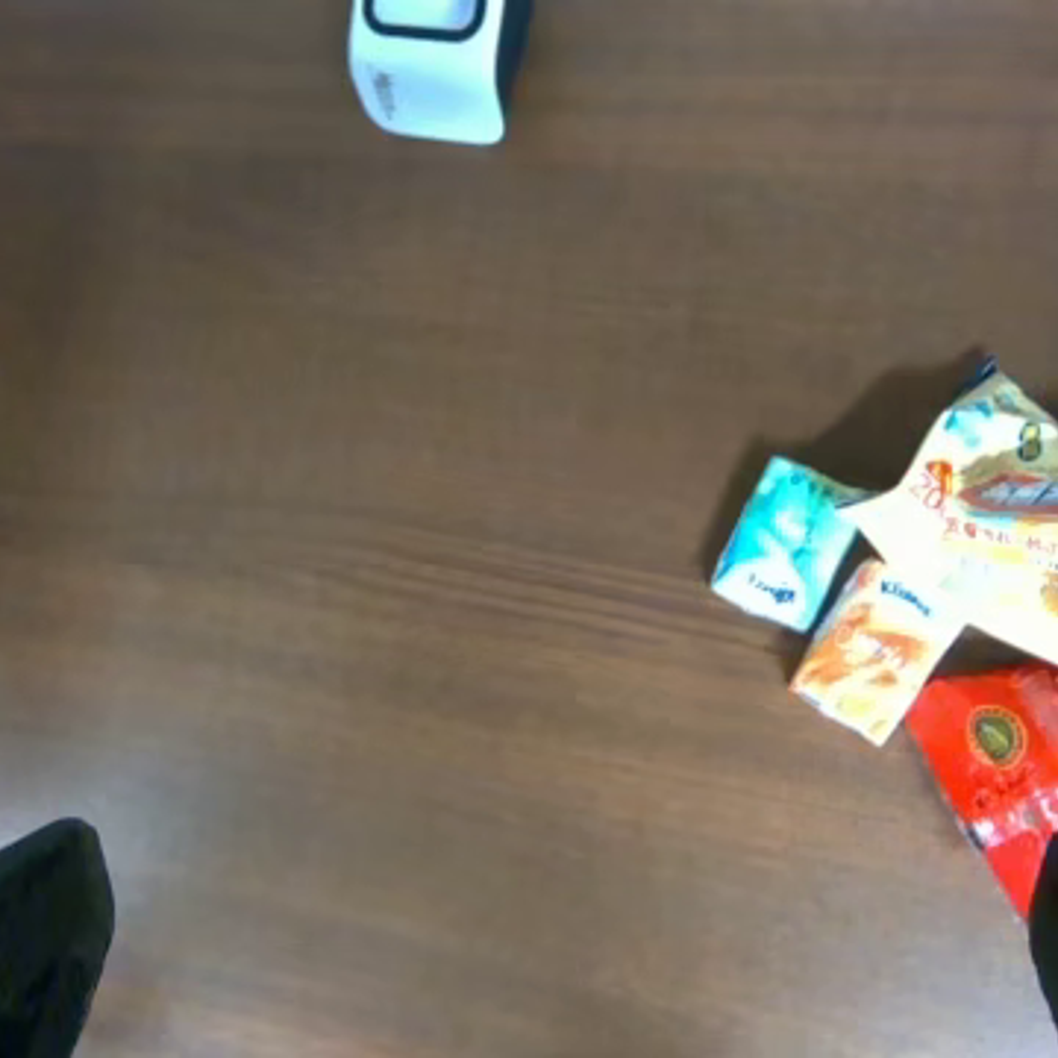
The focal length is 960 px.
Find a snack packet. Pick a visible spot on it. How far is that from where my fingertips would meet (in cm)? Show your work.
Where the fingertips would meet: at (565, 875), depth ≈ 9.5 cm
Snack packet: at (886, 633), depth ≈ 45.5 cm
Ahead = object depth - fingertip depth = 45.5 - 9.5 = 36.0 cm
Right of the fingertips ≈ 15.2 cm
Down from the fingertips ≈ 1.7 cm
Distance = sqrt(ahead^2 + right^2 + down^2) = sqrt(36.0^2 + 15.2^2 + 1.7^2) = 39.1 cm
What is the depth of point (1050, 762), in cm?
42.2
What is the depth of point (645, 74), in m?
0.574
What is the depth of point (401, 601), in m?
0.531
